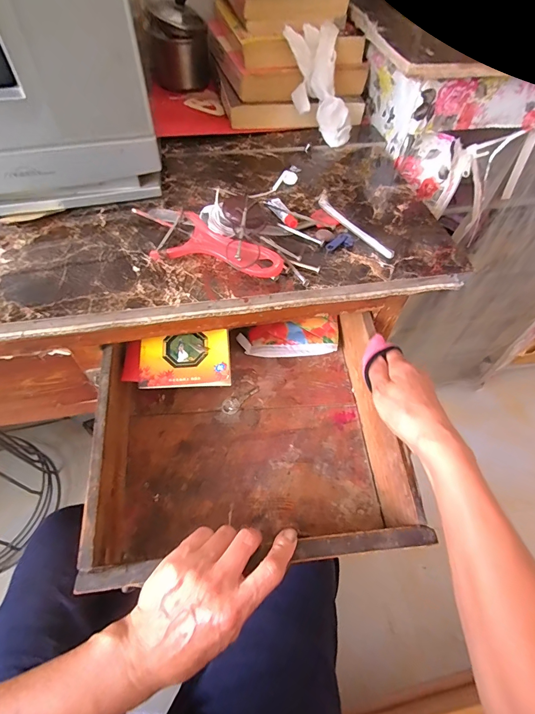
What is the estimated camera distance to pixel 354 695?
31.41 inches

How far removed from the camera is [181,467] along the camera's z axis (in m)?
0.432

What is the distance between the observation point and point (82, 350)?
1.279 ft

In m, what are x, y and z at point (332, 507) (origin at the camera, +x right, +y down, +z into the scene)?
(0.078, 0.179, 0.425)

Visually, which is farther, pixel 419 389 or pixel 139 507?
pixel 139 507

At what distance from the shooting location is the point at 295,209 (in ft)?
1.315

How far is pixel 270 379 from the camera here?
491mm

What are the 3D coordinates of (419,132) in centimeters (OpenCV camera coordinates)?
(19.2, -28.3, 45.0)

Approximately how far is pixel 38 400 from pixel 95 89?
345mm

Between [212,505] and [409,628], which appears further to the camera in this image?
[409,628]

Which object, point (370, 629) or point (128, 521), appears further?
point (370, 629)

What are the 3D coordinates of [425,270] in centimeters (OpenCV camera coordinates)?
(15.3, -8.4, 34.7)

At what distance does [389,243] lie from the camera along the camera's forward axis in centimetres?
37.1

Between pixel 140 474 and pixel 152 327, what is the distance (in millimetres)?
178

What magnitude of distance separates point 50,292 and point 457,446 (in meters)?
0.378

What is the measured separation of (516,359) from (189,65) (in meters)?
1.199

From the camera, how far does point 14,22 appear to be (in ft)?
0.860

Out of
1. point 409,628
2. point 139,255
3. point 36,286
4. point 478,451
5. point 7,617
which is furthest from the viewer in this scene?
point 478,451

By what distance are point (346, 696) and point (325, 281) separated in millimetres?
973

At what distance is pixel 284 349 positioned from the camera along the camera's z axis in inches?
19.64

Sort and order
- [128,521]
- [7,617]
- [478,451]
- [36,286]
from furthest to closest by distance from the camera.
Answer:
[478,451], [7,617], [128,521], [36,286]

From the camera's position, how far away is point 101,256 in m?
0.341

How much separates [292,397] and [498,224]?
46.9 cm
